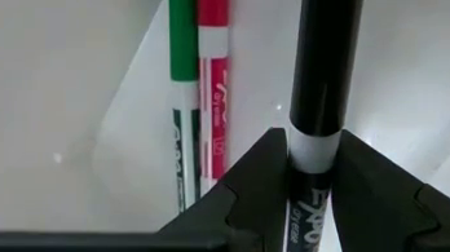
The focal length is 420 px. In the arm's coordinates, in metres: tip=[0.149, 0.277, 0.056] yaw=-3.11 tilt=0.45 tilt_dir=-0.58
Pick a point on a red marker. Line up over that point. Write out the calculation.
Red marker: pixel (214, 23)
Going straight down, the gripper lands at: (314, 151)
Gap right in the image ≈ -0.047 m
Gap up in the image ≈ 0.035 m
Image right, in the arm's axes = (cos(yaw), sin(yaw)) = (cos(-3.11), sin(-3.11)) = (-1.000, -0.032)
Image up, in the arm's axes = (-sin(yaw), cos(yaw)) = (0.032, -1.000)
Move = gap right × image right + gap up × image up = -0.047 × (-1.000, -0.032) + 0.035 × (0.032, -1.000) = (0.048, -0.033) m
Goal = tip + move = (0.149, 0.277) + (0.048, -0.033) = (0.197, 0.244) m
Distance to move = √(0.048² + (-0.033)²) = 0.058 m
Lined up already (within 0.02 m)? 0.058 ≥ 0.02, so no
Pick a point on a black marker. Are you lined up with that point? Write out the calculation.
Black marker: pixel (327, 23)
Going straight down, the gripper lands at: (314, 151)
Gap right in the image ≈ 0.011 m
Gap up in the image ≈ 0.032 m
Image right, in the arm's axes = (cos(yaw), sin(yaw)) = (cos(-3.11), sin(-3.11)) = (-1.000, -0.032)
Image up, in the arm's axes = (-sin(yaw), cos(yaw)) = (0.032, -1.000)
Move = gap right × image right + gap up × image up = 0.011 × (-1.000, -0.032) + 0.032 × (0.032, -1.000) = (-0.010, -0.032) m
Goal = tip + move = (0.149, 0.277) + (-0.010, -0.032) = (0.139, 0.245) m
Distance to move = √((-0.010)² + (-0.032)²) = 0.034 m
Lined up (within 0.02 m)? 0.034 ≥ 0.02, so no
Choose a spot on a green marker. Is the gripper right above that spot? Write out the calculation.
Green marker: pixel (182, 36)
Going straight down, the gripper lands at: (314, 151)
Gap right in the image ≈ -0.060 m
Gap up in the image ≈ 0.031 m
Image right, in the arm's axes = (cos(yaw), sin(yaw)) = (cos(-3.11), sin(-3.11)) = (-1.000, -0.032)
Image up, in the arm's axes = (-sin(yaw), cos(yaw)) = (0.032, -1.000)
Move = gap right × image right + gap up × image up = -0.060 × (-1.000, -0.032) + 0.031 × (0.032, -1.000) = (0.061, -0.029) m
Goal = tip + move = (0.149, 0.277) + (0.061, -0.029) = (0.210, 0.248) m
Distance to move = √(0.061² + (-0.029)²) = 0.068 m
Lined up (within 0.02 m)? 0.068 ≥ 0.02, so no
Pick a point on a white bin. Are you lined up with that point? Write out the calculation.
White bin: pixel (40, 10)
Going straight down, the gripper lands at: (314, 151)
Gap right in the image ≈ -0.075 m
Gap up in the image ≈ 0.038 m
Image right, in the arm's axes = (cos(yaw), sin(yaw)) = (cos(-3.11), sin(-3.11)) = (-1.000, -0.032)
Image up, in the arm's axes = (-sin(yaw), cos(yaw)) = (0.032, -1.000)
Move = gap right × image right + gap up × image up = -0.075 × (-1.000, -0.032) + 0.038 × (0.032, -1.000) = (0.076, -0.036) m
Goal = tip + move = (0.149, 0.277) + (0.076, -0.036) = (0.225, 0.241) m
Distance to move = √(0.076² + (-0.036)²) = 0.084 m
Lined up (within 0.02 m)? 0.084 ≥ 0.02, so no
